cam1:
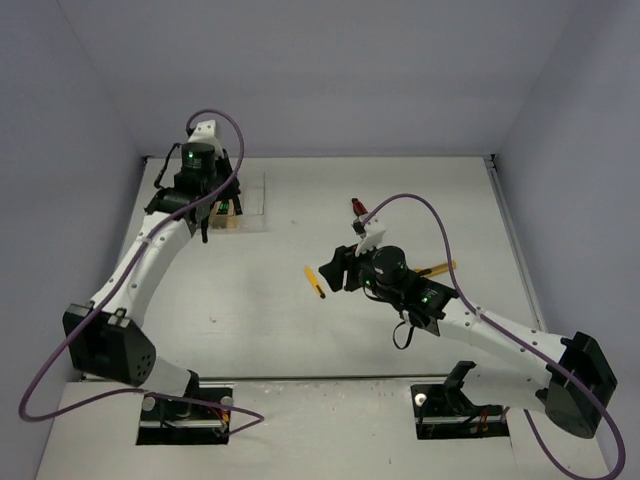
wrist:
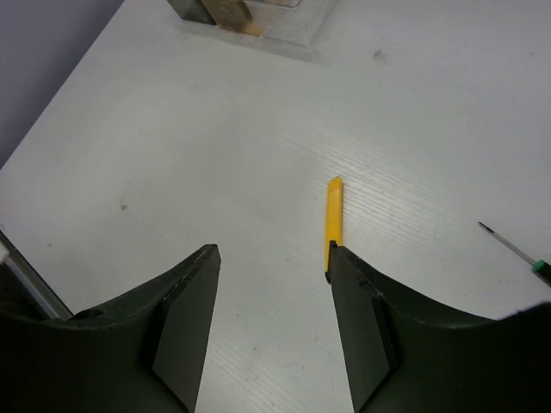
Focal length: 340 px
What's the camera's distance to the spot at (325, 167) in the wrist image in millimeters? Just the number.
349
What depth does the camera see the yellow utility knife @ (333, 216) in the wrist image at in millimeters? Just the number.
322
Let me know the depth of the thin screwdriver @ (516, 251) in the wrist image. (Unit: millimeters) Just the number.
266
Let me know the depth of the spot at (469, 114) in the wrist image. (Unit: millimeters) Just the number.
316
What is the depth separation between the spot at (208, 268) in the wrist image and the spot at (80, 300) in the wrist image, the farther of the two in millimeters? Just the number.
275
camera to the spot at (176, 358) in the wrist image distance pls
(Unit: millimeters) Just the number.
89
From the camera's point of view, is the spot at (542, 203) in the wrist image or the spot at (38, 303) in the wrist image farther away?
spot at (38, 303) in the wrist image
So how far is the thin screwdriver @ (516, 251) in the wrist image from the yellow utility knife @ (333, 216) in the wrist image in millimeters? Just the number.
149
